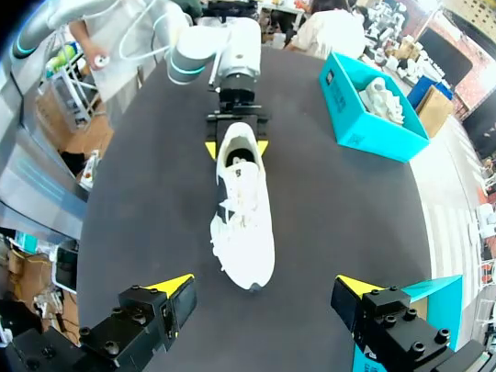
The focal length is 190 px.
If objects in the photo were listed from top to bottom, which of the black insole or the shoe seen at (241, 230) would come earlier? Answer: the black insole
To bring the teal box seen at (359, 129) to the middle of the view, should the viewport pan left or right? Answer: right
